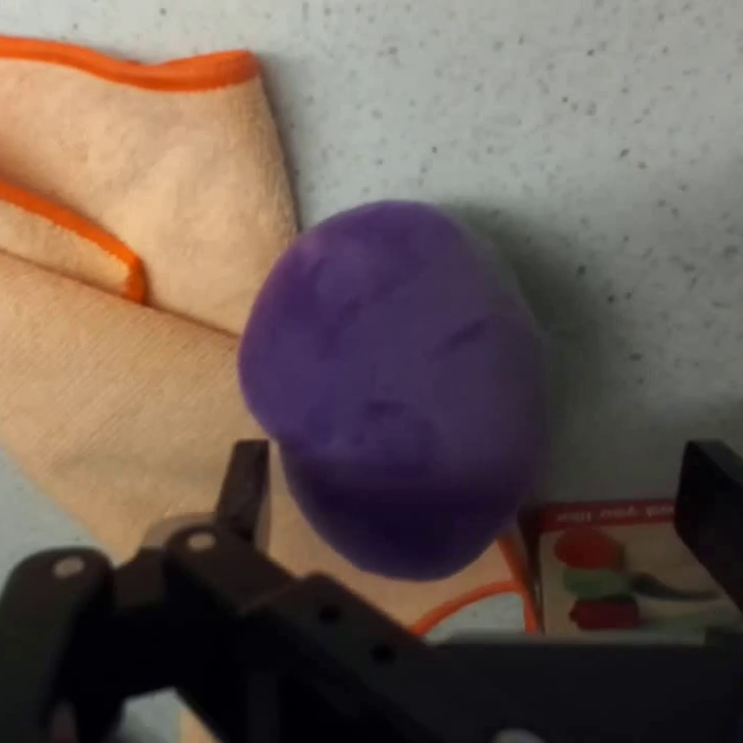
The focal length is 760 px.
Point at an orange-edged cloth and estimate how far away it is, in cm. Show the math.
Position in the image: (45, 179)
Endpoints: (29, 474), (60, 43)
Size in pixels = √((60 − 29)² + (474 − 43)²) = 432 px
True size ≈ 12.3 cm
Depth = focal length × true size ÷ size in pixels = 760 × 12.3 ÷ 432 = 21.6 cm
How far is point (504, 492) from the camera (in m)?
0.15
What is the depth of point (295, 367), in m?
0.15
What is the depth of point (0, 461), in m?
0.27
